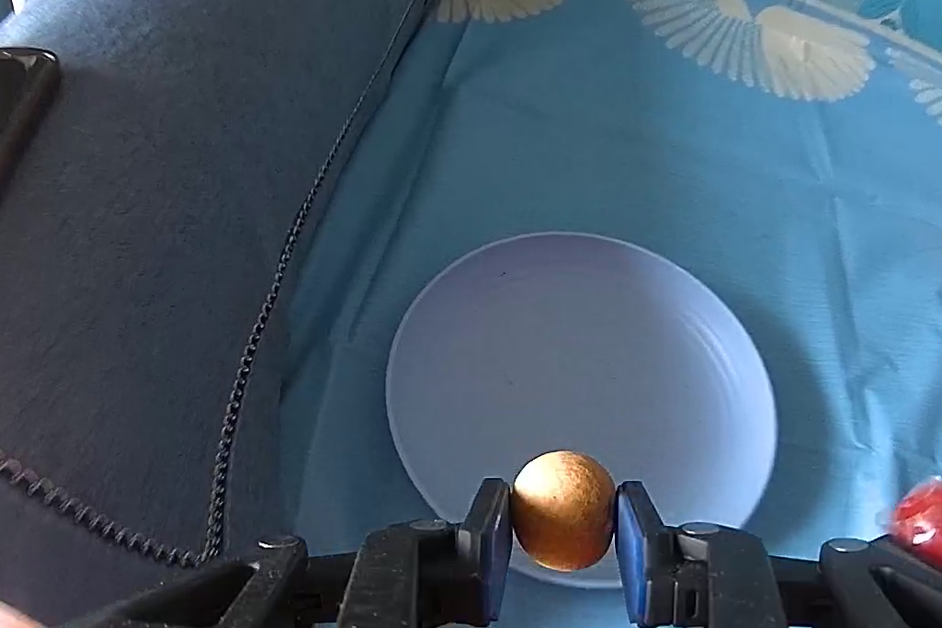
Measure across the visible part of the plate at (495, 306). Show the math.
Actual span ~ 19.6 cm
Edges: (386, 374), (769, 381)
Span in pixels = sqrt((769 - 386)**2 + (381 - 374)**2) = 383 px
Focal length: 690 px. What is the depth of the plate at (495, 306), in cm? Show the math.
Distance = focal length * actual span / span in pixels = 690 * 19.6 / 383 = 35.3 cm
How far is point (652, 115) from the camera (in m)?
0.491
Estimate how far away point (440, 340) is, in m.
0.335
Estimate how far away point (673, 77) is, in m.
0.523
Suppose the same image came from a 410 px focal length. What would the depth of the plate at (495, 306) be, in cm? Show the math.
Distance = focal length * actual span / span in pixels = 410 * 19.6 / 383 = 21.0 cm
